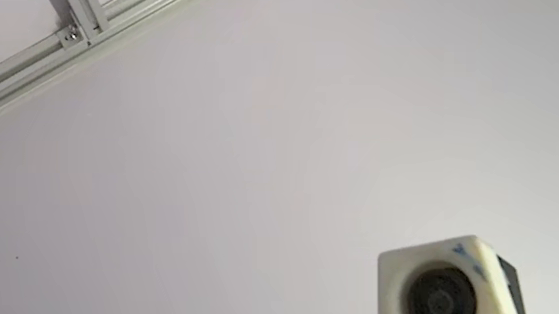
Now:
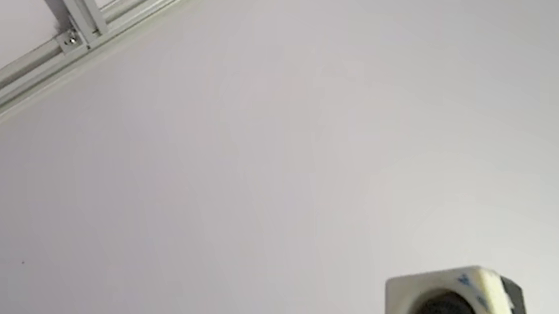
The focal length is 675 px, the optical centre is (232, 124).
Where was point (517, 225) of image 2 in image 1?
[520, 228]
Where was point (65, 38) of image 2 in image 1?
[66, 33]
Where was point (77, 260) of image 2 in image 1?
[72, 256]
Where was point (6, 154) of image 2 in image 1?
[3, 148]
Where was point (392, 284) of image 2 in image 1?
[385, 258]
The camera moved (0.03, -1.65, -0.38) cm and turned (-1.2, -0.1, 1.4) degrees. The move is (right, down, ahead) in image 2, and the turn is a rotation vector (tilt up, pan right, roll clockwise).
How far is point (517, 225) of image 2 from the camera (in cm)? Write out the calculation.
In image 1: (520, 228)
Lens distortion: small, but non-square pixels can throw off triangulation
Depth ≈ 73.4 cm
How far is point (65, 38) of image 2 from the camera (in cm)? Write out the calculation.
In image 1: (66, 33)
Lens distortion: small, but non-square pixels can throw off triangulation
Depth ≈ 81.6 cm
